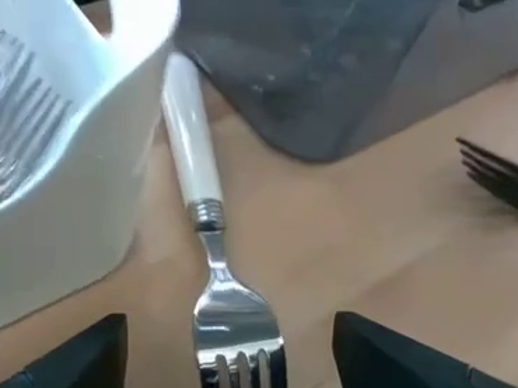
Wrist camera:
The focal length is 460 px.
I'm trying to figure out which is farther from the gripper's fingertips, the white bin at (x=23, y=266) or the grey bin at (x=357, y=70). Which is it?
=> grey bin
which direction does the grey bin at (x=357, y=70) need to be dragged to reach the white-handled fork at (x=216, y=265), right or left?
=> left
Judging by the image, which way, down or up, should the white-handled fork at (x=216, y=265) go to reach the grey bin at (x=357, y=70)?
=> up
